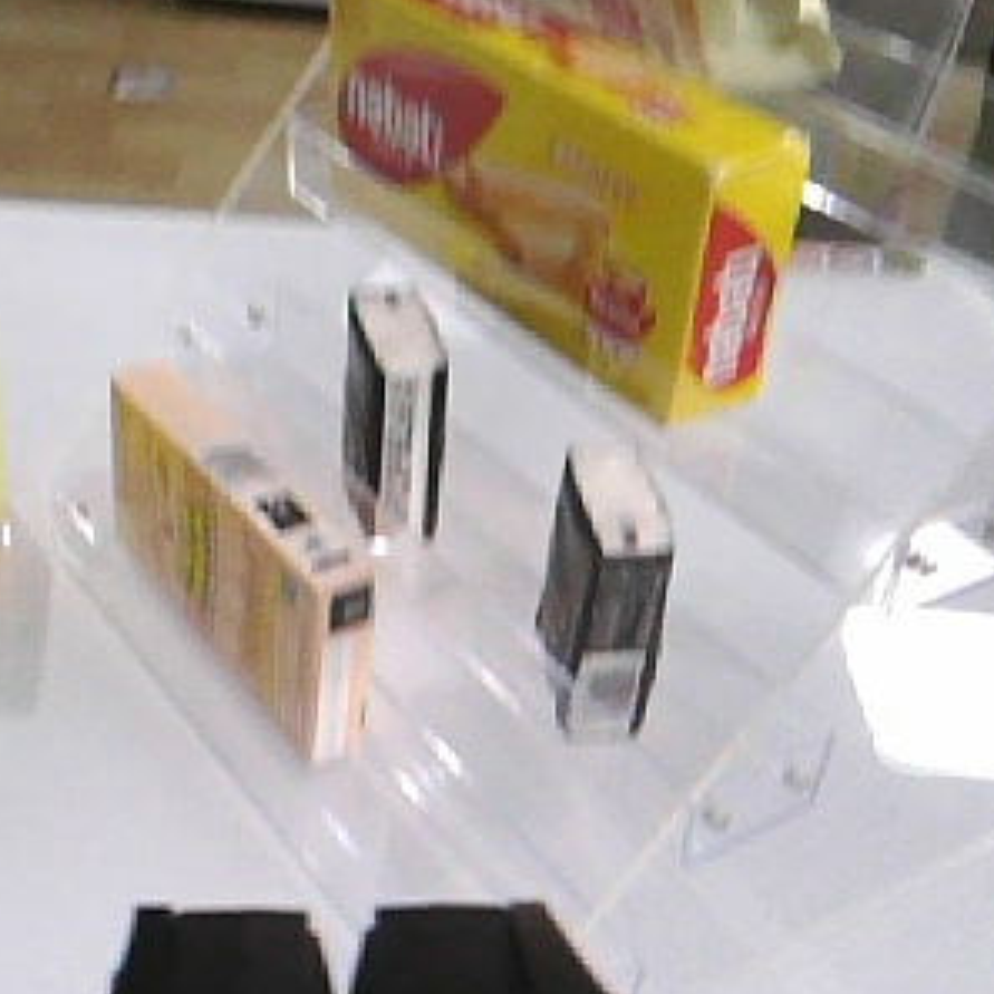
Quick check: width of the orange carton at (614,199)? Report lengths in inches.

3.4

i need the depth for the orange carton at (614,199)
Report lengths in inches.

18.9

